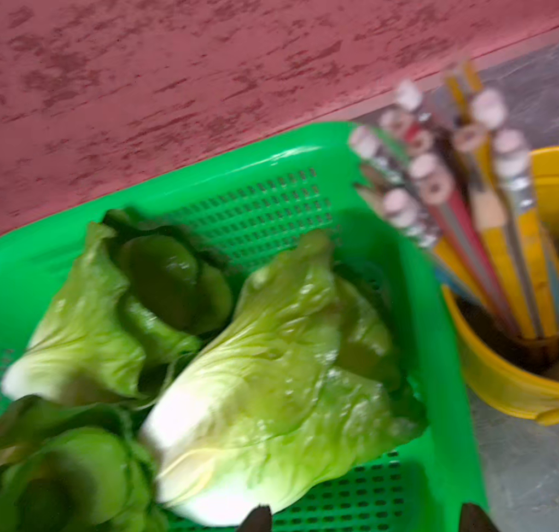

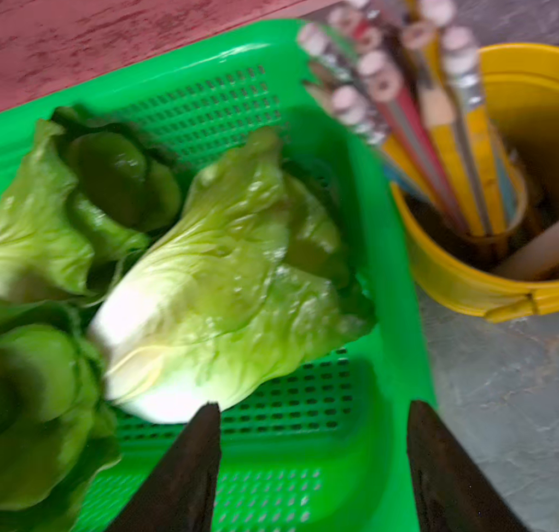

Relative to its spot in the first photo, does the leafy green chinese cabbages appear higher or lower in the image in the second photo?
higher
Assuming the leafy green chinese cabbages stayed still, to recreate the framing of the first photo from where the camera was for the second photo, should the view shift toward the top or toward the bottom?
toward the top
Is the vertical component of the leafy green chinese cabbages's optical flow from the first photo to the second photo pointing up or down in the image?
up
